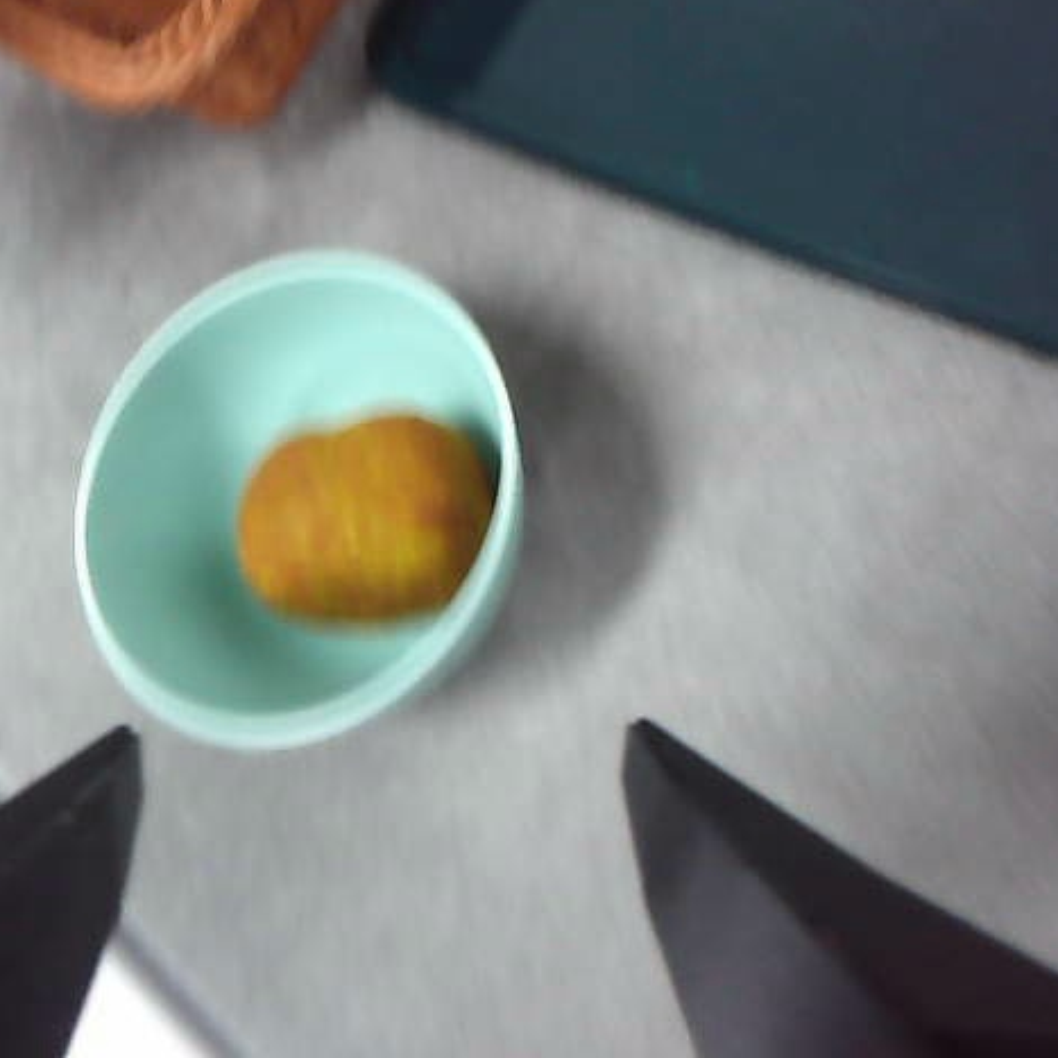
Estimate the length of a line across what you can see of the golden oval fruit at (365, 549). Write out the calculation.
Real span ≈ 5.2 cm
Opposite edges: (365, 417), (365, 624)
Span in the image = 624 − 417 = 207 px
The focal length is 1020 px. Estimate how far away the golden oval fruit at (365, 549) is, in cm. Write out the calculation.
Depth = focal length × real span / span in the image = 1020 × 5.2 / 207 = 25.6 cm
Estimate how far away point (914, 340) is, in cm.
25.4
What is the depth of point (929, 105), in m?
0.27
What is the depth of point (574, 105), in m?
0.31
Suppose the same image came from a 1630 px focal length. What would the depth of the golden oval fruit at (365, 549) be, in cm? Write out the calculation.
Depth = focal length × real span / span in the image = 1630 × 5.2 / 207 = 40.9 cm
